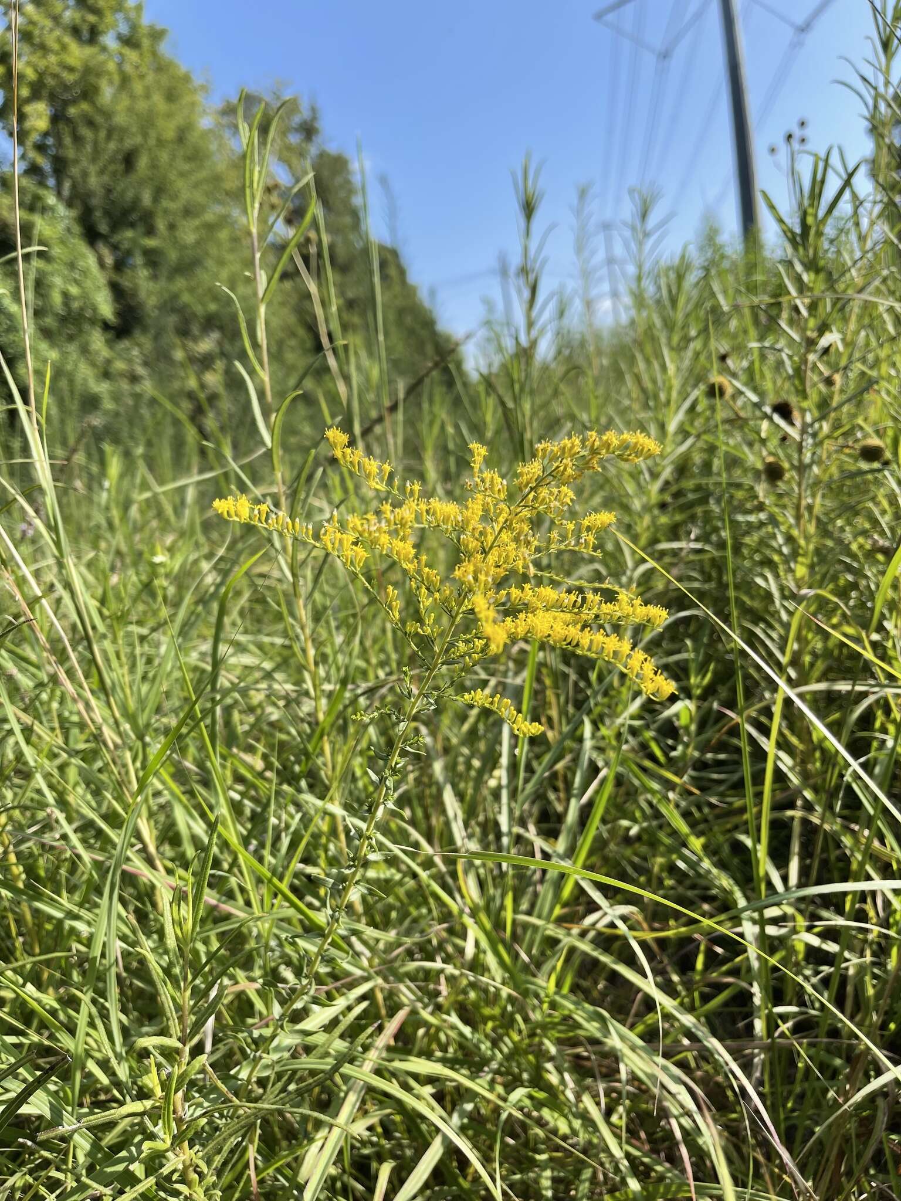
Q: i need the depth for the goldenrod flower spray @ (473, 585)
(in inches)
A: ~14.7 inches
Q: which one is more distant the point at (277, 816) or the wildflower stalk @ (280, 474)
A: the point at (277, 816)
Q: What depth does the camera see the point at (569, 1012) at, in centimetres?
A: ~59.5 centimetres
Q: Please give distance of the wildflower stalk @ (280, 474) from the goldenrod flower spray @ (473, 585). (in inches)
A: ~9.3 inches
